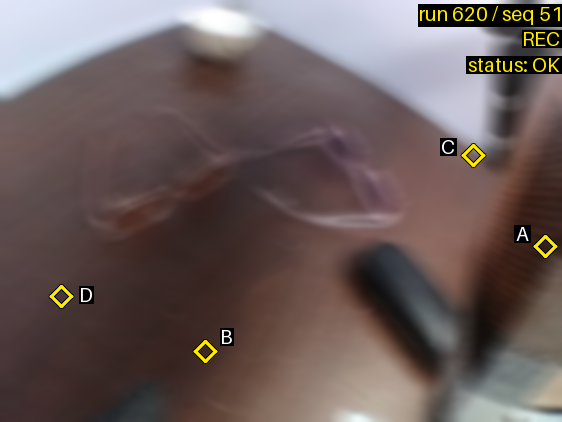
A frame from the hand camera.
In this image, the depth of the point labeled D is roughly 9 inches.
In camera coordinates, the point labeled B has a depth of 10 inches.
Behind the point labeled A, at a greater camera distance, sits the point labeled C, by 21 inches.
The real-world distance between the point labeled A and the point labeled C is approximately 25 inches.
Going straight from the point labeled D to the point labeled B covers 5 inches.
